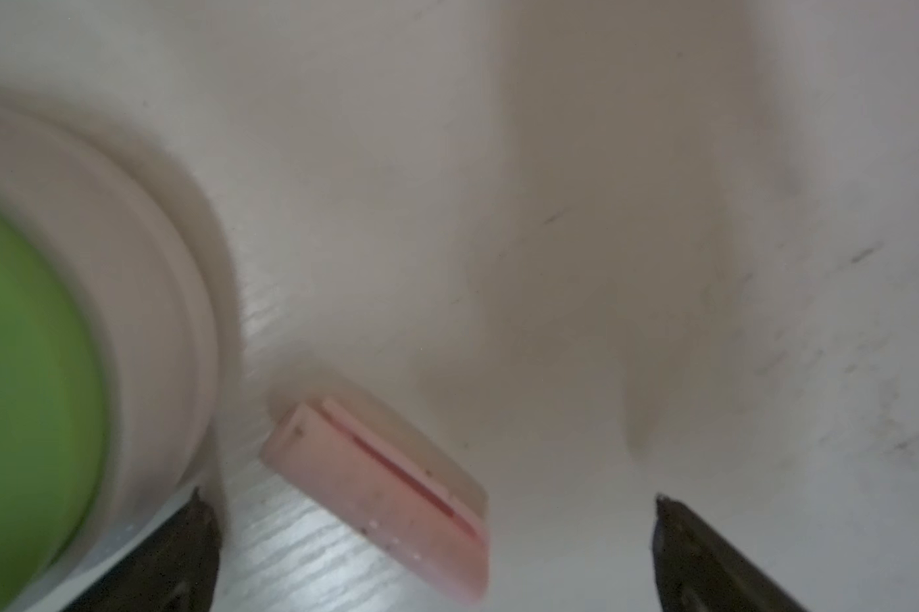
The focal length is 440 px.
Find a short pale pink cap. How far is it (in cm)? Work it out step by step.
Location: (381, 491)
Opposite edges: (282, 419), (487, 575)
Span in pixels = √((487 − 282)² + (575 − 419)²) = 258 px
Real span ≈ 5.8 cm
Depth = focal length × real span / span in pixels = 440 × 5.8 / 258 = 9.9 cm
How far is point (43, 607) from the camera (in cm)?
9.5
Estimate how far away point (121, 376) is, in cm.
6.6
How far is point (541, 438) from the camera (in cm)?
10.6
